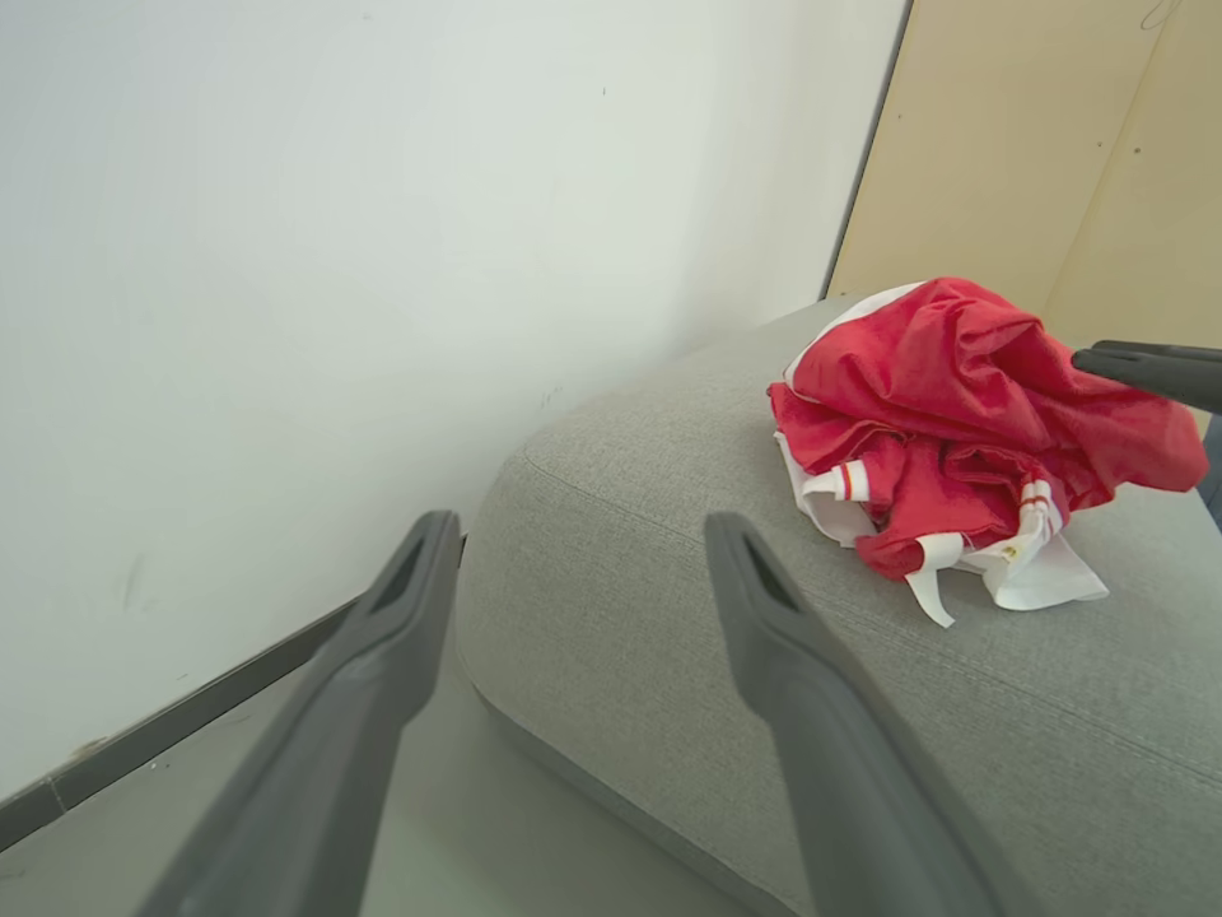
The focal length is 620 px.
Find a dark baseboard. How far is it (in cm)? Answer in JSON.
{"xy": [121, 749], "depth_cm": 54.9}
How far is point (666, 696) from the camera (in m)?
0.417
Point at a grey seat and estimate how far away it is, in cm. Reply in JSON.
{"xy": [1106, 715], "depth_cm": 31.5}
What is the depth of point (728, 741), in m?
0.399
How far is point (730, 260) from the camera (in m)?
1.208
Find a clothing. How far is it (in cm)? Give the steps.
Pixel: (954, 437)
Opposite edges: (876, 569), (1057, 342)
Size in the image = sqrt((1057 - 876)**2 + (569 - 342)**2) = 290 px
True size ~ 15.6 cm
Depth = focal length * true size / size in the image = 620 * 15.6 / 290 = 33.4 cm
